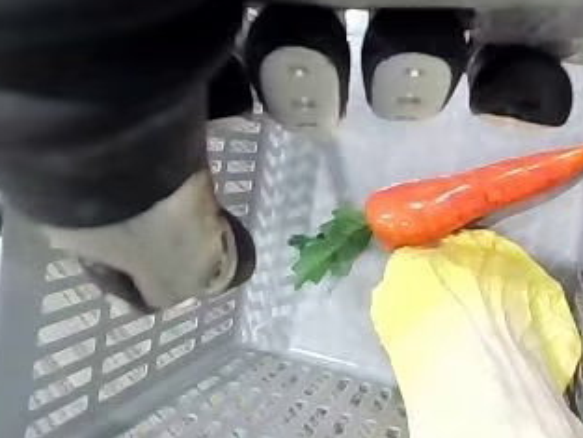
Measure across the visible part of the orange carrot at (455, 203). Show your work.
True size ≈ 12.5 cm
Edges: (369, 224), (575, 176)
Size in the image = √((575 - 369)² + (224 - 176)²) = 212 px
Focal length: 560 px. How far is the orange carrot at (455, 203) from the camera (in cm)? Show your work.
Depth = focal length × true size / size in the image = 560 × 12.5 / 212 = 33.0 cm
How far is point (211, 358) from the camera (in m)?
0.363
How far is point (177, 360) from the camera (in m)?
0.342
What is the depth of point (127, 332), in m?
0.306
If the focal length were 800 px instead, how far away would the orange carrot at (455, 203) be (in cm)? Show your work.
Depth = focal length × true size / size in the image = 800 × 12.5 / 212 = 47.2 cm
